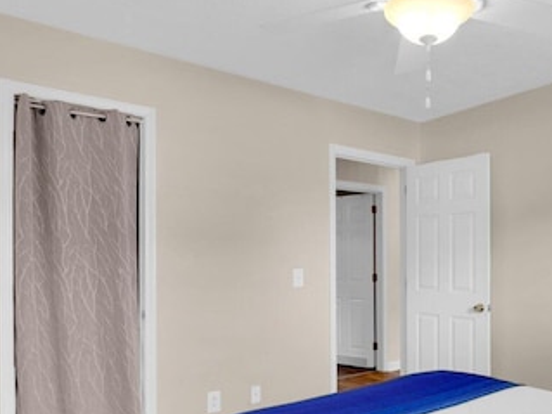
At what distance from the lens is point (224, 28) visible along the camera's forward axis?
9.73ft

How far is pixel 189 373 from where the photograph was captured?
325cm

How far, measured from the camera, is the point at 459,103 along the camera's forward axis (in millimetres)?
3981

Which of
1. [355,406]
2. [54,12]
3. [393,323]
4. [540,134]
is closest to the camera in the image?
[355,406]

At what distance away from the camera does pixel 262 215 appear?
3.65m

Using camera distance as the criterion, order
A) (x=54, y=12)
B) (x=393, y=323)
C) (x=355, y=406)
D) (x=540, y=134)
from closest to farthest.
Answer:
(x=355, y=406), (x=54, y=12), (x=540, y=134), (x=393, y=323)

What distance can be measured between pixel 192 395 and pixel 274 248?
108 centimetres

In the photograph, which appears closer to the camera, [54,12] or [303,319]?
[54,12]

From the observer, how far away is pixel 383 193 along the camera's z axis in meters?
5.84

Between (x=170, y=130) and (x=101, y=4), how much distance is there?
789mm

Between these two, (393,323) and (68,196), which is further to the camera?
(393,323)

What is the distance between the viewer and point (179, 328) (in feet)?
10.7

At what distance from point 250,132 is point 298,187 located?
1.66ft

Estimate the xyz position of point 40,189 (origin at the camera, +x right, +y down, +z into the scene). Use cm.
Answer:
(-118, -7, 298)

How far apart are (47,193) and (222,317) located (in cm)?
120

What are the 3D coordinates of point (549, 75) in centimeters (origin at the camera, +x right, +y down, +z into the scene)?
(179, -86, 337)

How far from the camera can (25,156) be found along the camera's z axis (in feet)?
9.61

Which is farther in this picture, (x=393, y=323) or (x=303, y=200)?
(x=393, y=323)

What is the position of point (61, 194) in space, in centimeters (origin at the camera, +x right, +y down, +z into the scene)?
(-108, -4, 298)

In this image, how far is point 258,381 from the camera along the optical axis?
11.5 ft

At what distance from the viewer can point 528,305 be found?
3.49 meters

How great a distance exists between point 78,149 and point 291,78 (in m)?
1.40

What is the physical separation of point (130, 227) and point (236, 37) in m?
1.20
